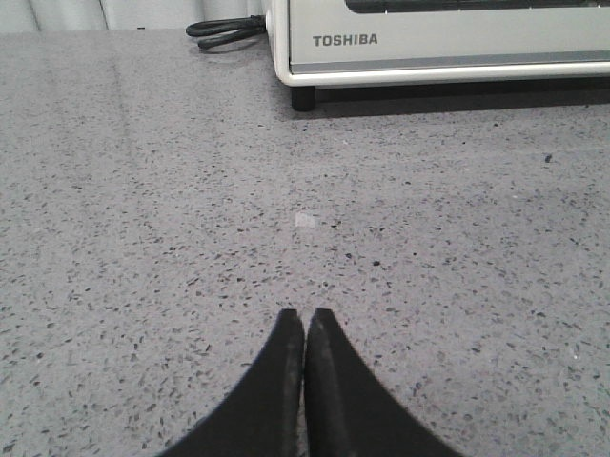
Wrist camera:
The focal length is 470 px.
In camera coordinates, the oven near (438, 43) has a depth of 31 centimeters.
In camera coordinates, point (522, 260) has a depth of 20 centimeters.
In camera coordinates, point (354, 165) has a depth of 27 centimeters.
